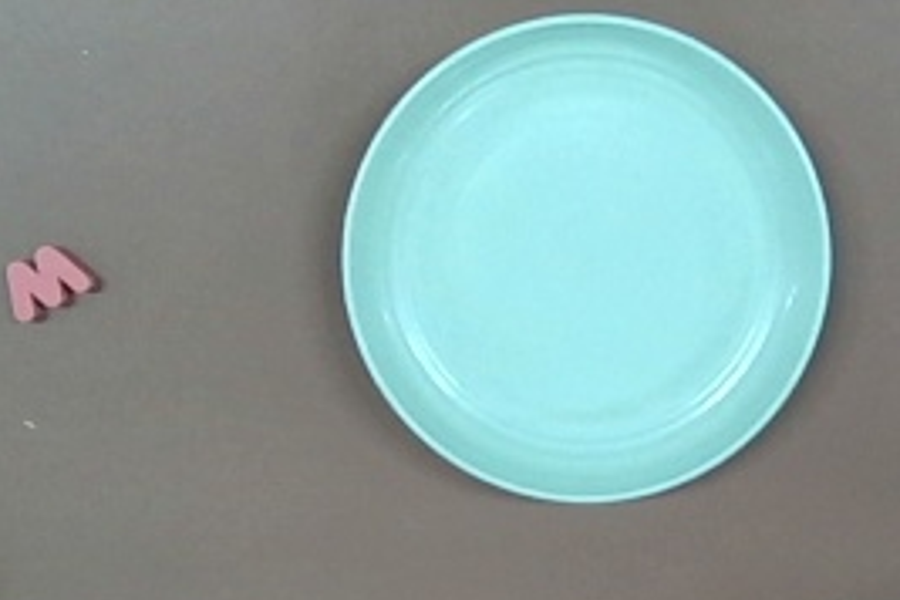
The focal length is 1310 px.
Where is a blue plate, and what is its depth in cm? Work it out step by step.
Position in the image: (591, 254)
Edges: (586, 15), (586, 500)
Size in pixels = 500 − 15 = 485 px
Real size ≈ 20.0 cm
Distance = focal length × real size ÷ size in pixels = 1310 × 20.0 ÷ 485 = 54.0 cm
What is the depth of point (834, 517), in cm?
57.8
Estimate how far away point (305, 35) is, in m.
0.54
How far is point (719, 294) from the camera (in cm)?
55.5
